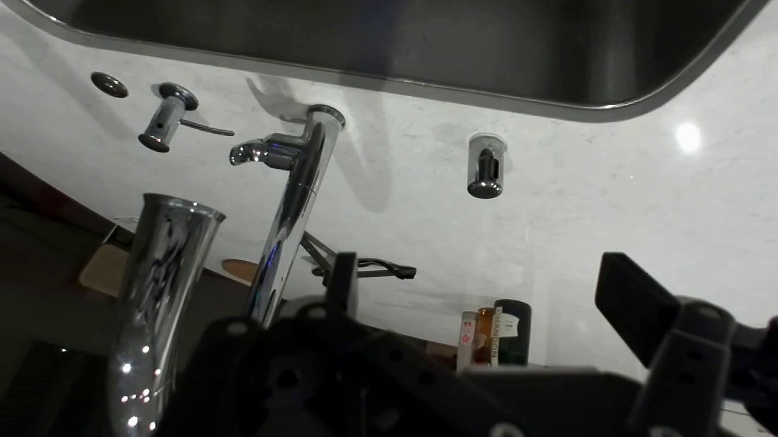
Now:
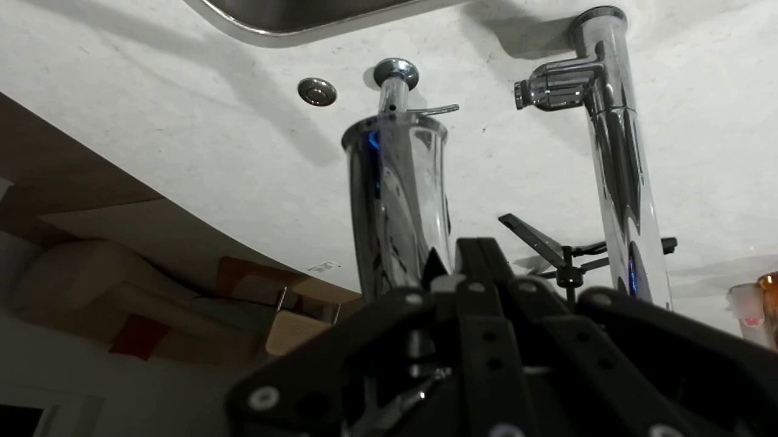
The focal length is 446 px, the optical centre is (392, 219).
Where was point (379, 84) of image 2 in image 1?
[164, 97]
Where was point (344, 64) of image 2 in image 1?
[132, 73]
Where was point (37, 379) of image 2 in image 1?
out of view
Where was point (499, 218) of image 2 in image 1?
hidden
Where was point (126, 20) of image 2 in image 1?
out of view
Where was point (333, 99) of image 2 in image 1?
[124, 95]
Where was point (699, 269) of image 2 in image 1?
[439, 294]
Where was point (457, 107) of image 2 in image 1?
[232, 133]
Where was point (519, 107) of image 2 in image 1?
[234, 163]
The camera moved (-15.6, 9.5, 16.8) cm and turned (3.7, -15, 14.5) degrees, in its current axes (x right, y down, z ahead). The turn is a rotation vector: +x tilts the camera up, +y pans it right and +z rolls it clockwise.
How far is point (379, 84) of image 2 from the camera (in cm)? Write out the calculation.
In image 1: (164, 97)
Lens distortion: small
Corrected for the turn = (164, 97) rotated by (-3.7, 15, -14.5) degrees = (281, 178)
Parallax in x = 281 − 379 = -98 px
Pixels from centre = 281 − 392 = -111 px
Depth = (focal length × move right − pixels from centre × move ahead) / parallax = (446 × (-15.6) − (-111) × 16.8) / (-98) = (-6957.6 − (-1864.8)) / (-98) = -5092.8 / (-98) = 52.0 cm
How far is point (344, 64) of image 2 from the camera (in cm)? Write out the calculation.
In image 1: (132, 73)
Lens distortion: small
Corrected for the turn = (132, 73) rotated by (-3.7, 15, -14.5) degrees = (252, 165)
Parallax in y = 165 − 64 = 101 px
Pixels from centre = 165 − 219 = -54 px
Depth = (focal length × move down − pixels from centre × move ahead) / parallax = (446 × 9.5 − (-54) × 16.8) / 101 = (4237 − (-907.2)) / 101 = 5144.2 / 101 = 50.9 cm
